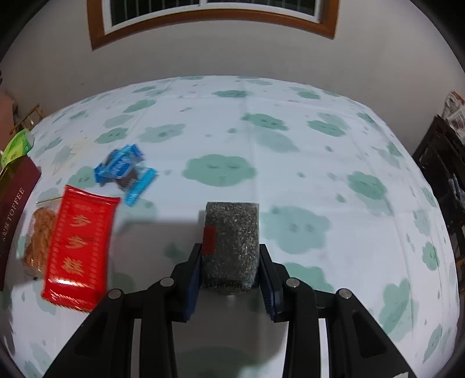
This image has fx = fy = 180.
Suppose the robot wants the red packet at (80, 231) dead centre in its view. Should it rotate the camera right or left?
left

A person facing the same way as the camera: which side of the red packet at (80, 231) is the dark speckled block at (230, 267) on for them, left or right?
right

